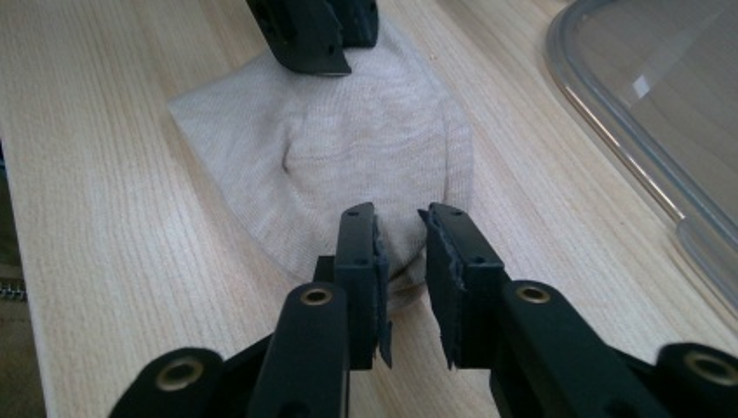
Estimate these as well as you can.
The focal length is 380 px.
Work out which of the surface at <296, 387> and the surface at <180, 63> is closer to the camera.
A. the surface at <180, 63> B. the surface at <296, 387>
B. the surface at <296, 387>
Assess if the surface at <58, 354> is at a larger distance from the camera than the surface at <68, 131>.
A. No B. Yes
A. No
From the camera's point of view, which is nearer: the surface at <335, 119> or the surface at <242, 33>?
A. the surface at <242, 33> B. the surface at <335, 119>
B. the surface at <335, 119>
Please compute the straight-line distance between the surface at <335, 119> and the surface at <80, 263>.
A. 42mm B. 92mm
B. 92mm
What's the straight distance from the surface at <68, 131> over to the surface at <242, 33>?
A. 75mm B. 133mm
A. 75mm
Is the separation between the surface at <80, 263> and the camera under 200mm?
A. Yes B. No
A. Yes
